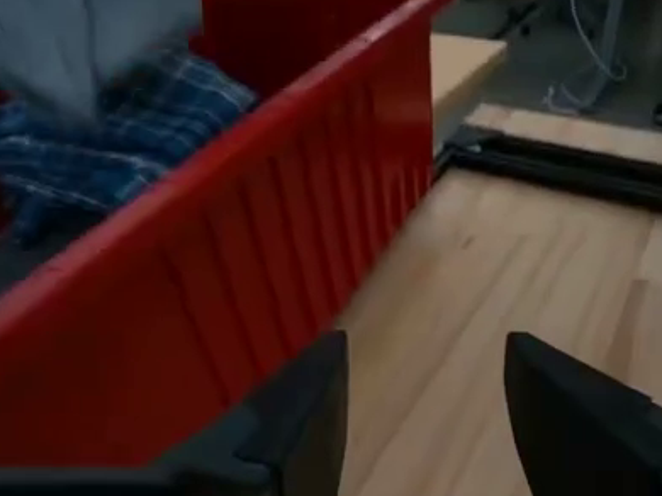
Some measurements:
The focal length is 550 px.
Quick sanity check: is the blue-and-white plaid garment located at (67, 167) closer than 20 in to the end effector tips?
Yes
